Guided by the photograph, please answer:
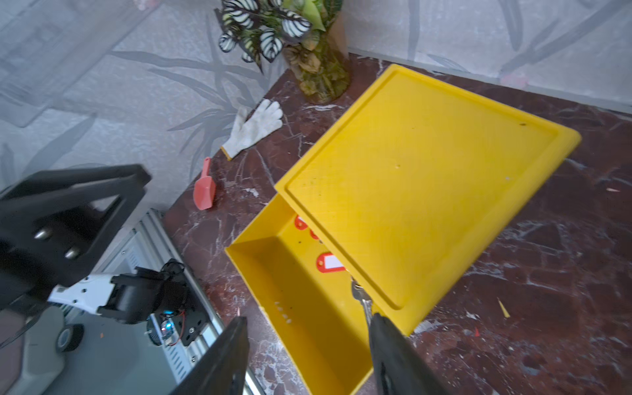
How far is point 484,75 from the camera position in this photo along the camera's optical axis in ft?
1.591

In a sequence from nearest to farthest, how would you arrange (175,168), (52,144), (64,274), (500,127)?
1. (64,274)
2. (500,127)
3. (52,144)
4. (175,168)

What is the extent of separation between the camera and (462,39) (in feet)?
1.533

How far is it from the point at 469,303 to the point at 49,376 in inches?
36.57

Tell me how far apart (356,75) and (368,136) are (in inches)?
17.22

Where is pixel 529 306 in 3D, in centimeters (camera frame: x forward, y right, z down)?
(31.0, 31.0, 14.0)

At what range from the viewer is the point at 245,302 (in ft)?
1.519

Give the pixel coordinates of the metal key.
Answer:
[359, 295]

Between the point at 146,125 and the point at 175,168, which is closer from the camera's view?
the point at 146,125

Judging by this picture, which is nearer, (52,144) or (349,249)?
(349,249)

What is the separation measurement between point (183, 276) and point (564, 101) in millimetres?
845

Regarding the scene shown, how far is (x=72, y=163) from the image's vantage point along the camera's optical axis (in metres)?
0.526

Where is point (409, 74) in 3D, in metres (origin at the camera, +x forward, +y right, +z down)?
(0.255, 0.116, -0.133)

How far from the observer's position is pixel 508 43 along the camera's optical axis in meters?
0.422

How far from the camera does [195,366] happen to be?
68mm

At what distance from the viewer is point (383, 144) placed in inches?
9.27

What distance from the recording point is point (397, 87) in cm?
25.6

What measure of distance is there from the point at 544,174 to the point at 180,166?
0.797m
